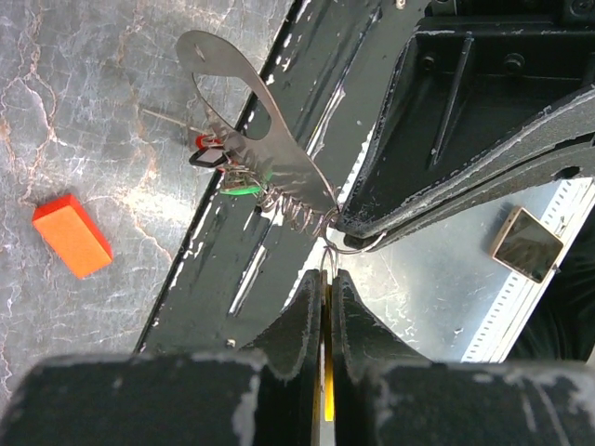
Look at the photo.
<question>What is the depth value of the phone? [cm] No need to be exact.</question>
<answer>Close to 58 centimetres.</answer>
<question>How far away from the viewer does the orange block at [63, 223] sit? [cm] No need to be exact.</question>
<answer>Maybe 26 centimetres.</answer>
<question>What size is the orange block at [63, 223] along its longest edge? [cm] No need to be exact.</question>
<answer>5 centimetres.</answer>
